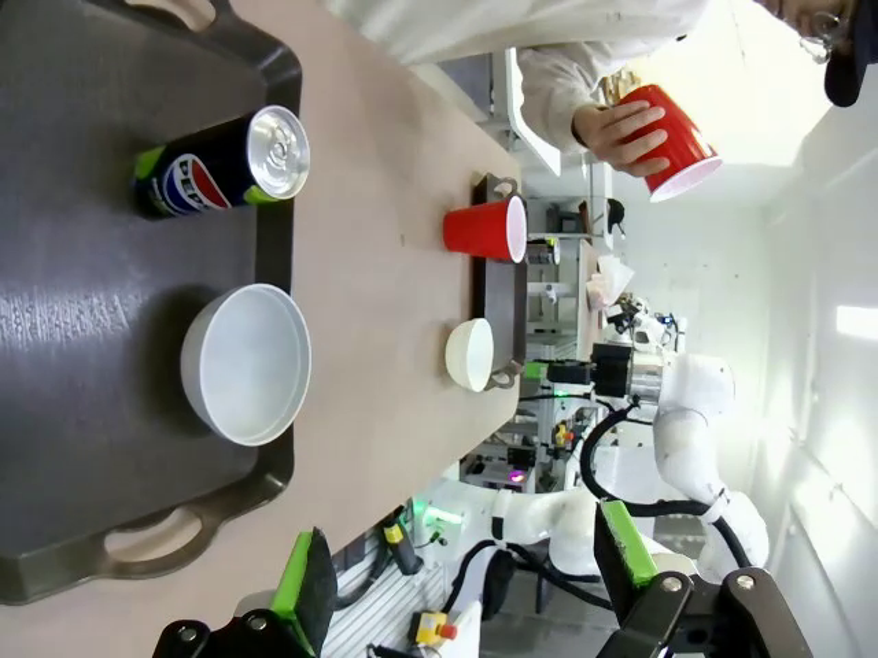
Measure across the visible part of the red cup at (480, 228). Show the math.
Actual size ~ 12.5 cm
Edge pixels: (443, 228), (526, 228)
Apparent size = 526 - 443 = 83 px
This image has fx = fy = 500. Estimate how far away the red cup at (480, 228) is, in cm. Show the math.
Distance = focal length * actual size / apparent size = 500 * 12.5 / 83 = 75.3 cm
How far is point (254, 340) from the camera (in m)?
0.37
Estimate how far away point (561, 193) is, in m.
4.40
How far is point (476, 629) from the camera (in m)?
1.35
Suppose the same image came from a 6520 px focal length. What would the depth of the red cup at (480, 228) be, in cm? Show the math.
Distance = focal length * actual size / apparent size = 6520 * 12.5 / 83 = 981.9 cm
